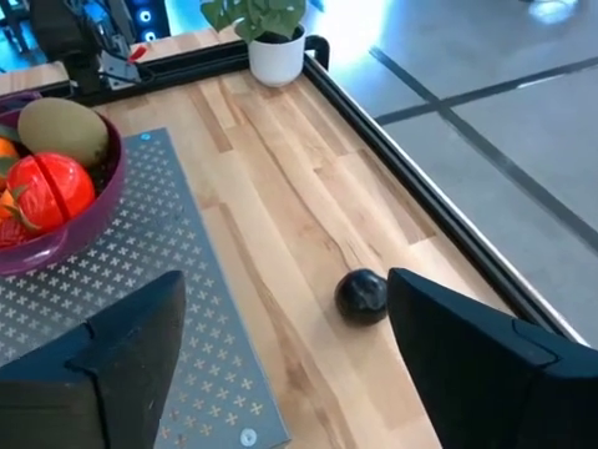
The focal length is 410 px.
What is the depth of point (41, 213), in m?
0.254
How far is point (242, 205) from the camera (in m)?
0.538
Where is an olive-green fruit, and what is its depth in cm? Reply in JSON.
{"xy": [61, 126], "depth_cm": 30.2}
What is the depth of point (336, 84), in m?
0.674
